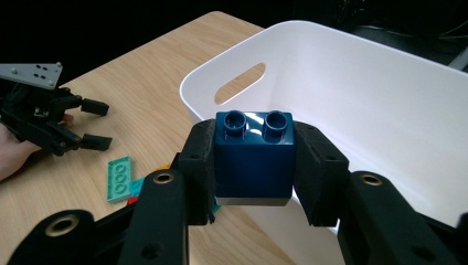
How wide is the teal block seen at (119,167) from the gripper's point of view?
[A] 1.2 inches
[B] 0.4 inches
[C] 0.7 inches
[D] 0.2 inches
A
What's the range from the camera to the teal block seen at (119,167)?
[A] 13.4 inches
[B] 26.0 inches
A
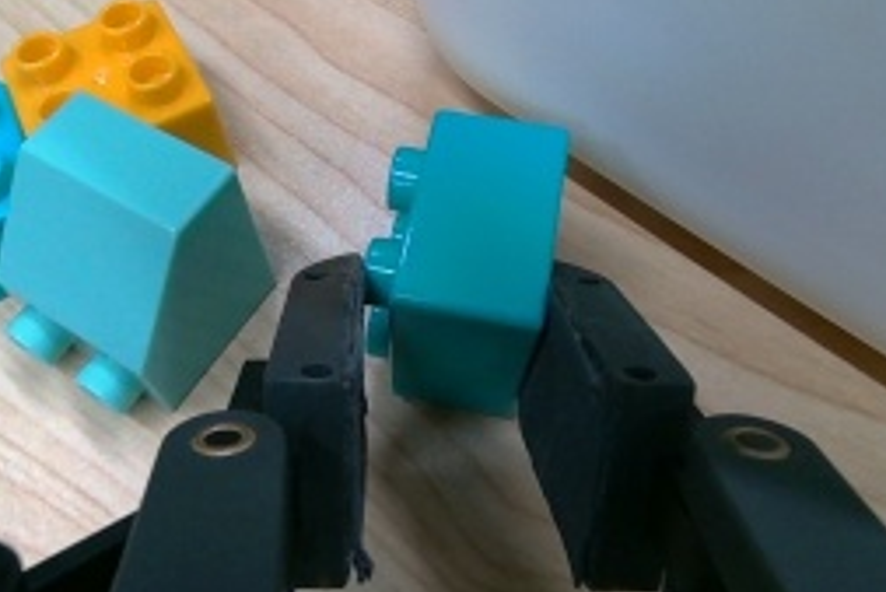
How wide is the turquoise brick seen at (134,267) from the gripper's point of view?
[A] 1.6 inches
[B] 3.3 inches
A
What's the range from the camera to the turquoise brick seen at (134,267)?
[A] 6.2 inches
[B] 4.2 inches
B
